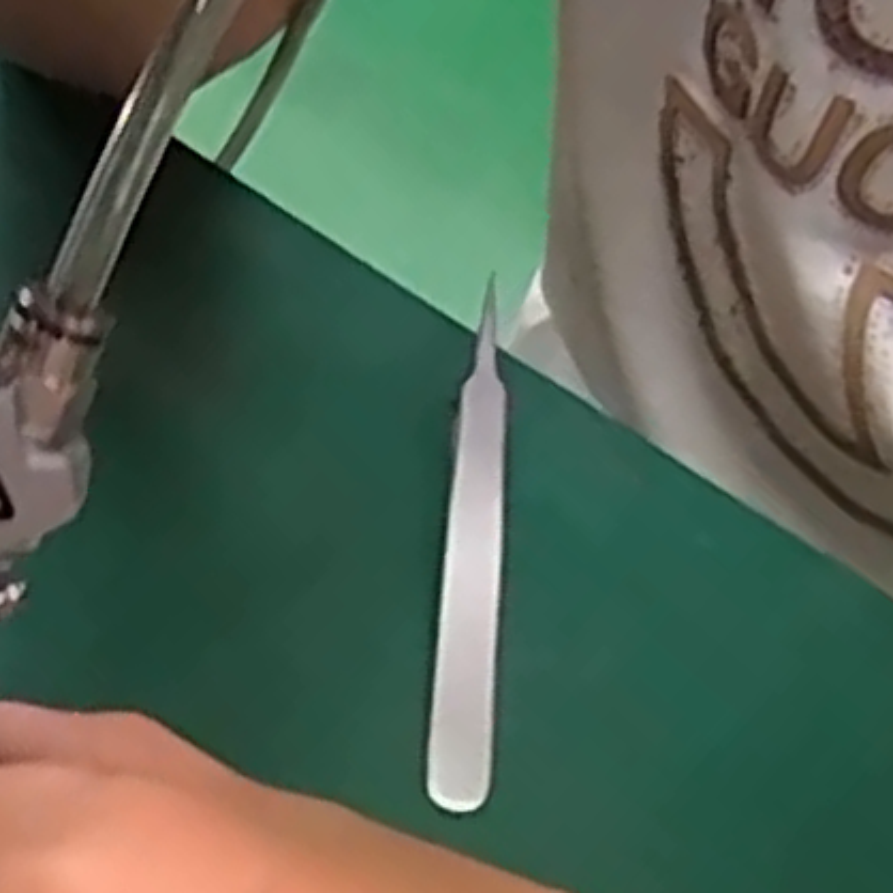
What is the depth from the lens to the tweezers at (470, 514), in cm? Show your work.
Edges: (490, 277), (463, 813)
Real size across the line of sight ≈ 9.1 cm
Apparent size = √((490 − 463)² + (813 − 277)²) = 537 px
Focal length ≈ 1450 px
Depth = focal length × real size ÷ apparent size = 1450 × 9.1 ÷ 537 = 24.6 cm
